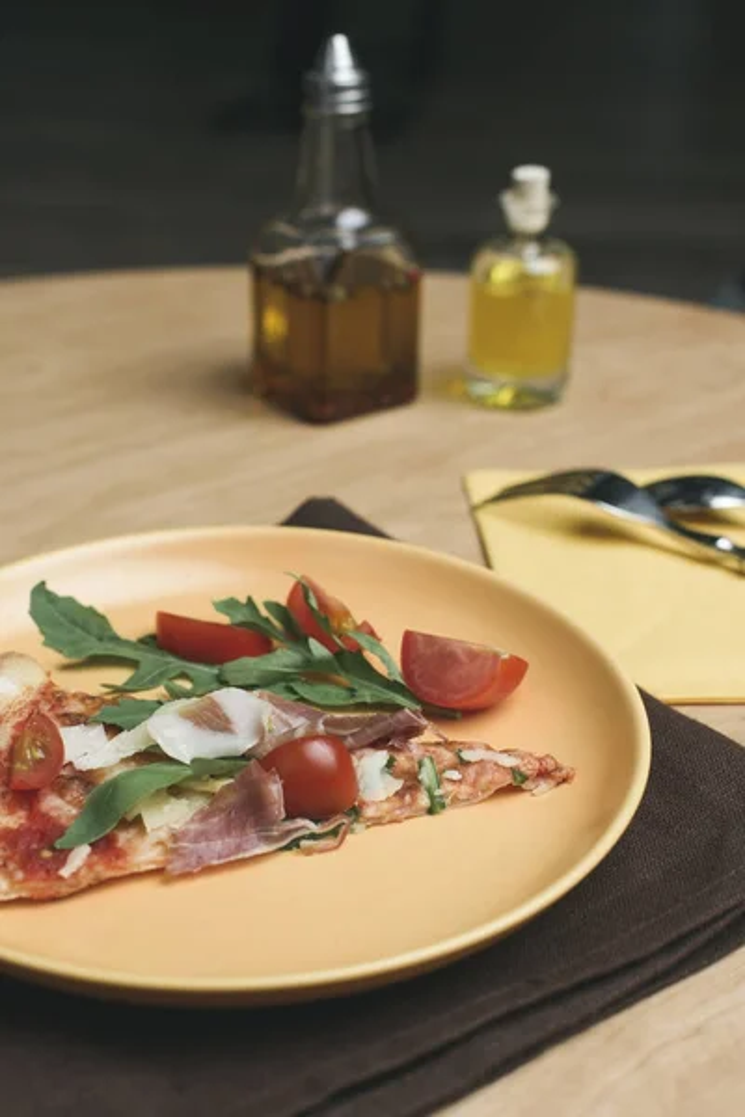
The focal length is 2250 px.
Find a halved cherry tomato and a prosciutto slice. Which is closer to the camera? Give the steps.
Halved cherry tomato: at (459, 671), depth ~ 72.3 cm
Prosciutto slice: at (243, 825), depth ~ 65.2 cm
Comparison: 65.2 < 72.3
Answer: prosciutto slice
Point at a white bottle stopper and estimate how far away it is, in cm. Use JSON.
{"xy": [528, 200], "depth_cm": 95.8}
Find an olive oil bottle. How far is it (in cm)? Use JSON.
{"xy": [522, 304], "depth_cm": 99.0}
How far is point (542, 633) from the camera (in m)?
0.77
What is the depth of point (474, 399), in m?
1.02
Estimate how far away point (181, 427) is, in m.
0.98
